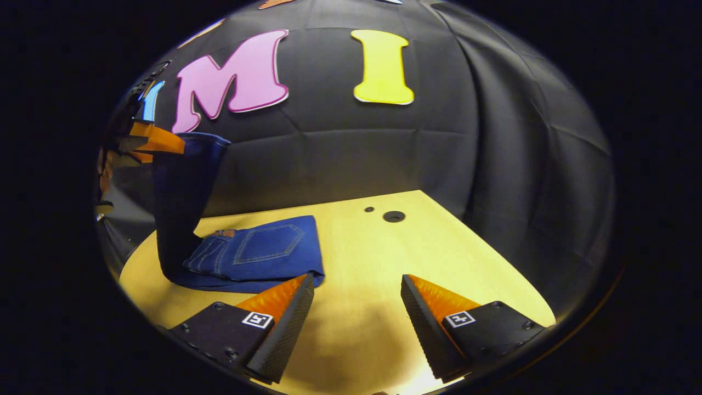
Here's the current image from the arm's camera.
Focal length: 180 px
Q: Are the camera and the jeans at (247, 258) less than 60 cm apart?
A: yep
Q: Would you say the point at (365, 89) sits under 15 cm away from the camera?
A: nope
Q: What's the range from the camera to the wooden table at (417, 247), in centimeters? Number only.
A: 28.5
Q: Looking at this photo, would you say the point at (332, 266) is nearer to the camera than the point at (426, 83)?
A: yep
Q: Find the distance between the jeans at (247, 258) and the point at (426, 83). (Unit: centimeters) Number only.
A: 62.4
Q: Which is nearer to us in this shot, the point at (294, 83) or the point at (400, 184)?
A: point at (294, 83)
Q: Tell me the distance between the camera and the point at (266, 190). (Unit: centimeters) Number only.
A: 44.2
